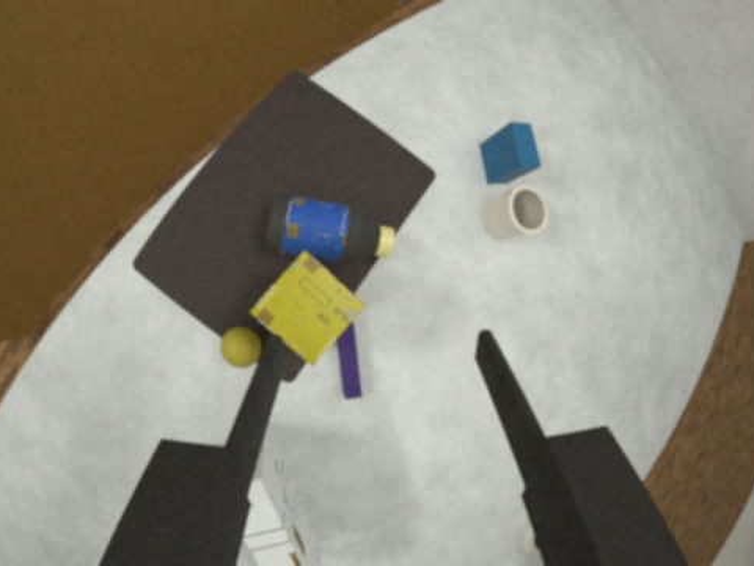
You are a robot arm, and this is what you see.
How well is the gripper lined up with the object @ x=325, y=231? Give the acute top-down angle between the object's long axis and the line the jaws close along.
10°
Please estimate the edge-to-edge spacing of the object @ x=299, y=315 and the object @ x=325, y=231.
0.7 centimeters
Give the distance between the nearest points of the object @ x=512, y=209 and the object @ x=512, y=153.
1.7 centimeters
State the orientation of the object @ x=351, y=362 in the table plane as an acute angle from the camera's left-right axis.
84°
